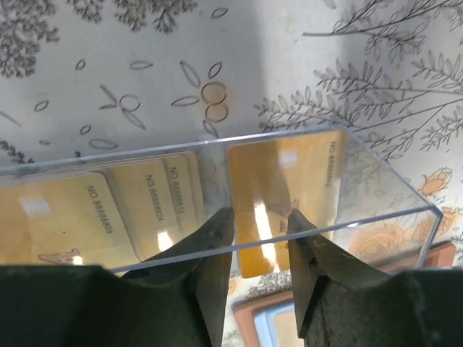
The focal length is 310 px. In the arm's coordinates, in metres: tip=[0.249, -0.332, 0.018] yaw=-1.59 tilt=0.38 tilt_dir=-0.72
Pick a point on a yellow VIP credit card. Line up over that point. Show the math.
Yellow VIP credit card: at (286, 170)
Spot straight below the gripper: (257, 212)
Offset right in the image ~ 0.015 m
Offset up in the image ~ 0.020 m
Image right, in the arm's axes = (cos(yaw), sin(yaw)) = (cos(-1.59), sin(-1.59)) = (-0.019, -1.000)
Image up, in the arm's axes = (-sin(yaw), cos(yaw)) = (1.000, -0.019)
Move = offset right * image right + offset up * image up = 0.015 * (-0.019, -1.000) + 0.020 * (1.000, -0.019) = (0.020, -0.015) m
New position = tip + move = (0.249, -0.332) + (0.020, -0.015) = (0.269, -0.347) m
Length of the move = sqrt(0.020**2 + (-0.015)**2) = 0.025 m
Already lined up (within 0.02 m)? 0.025 >= 0.02, so no
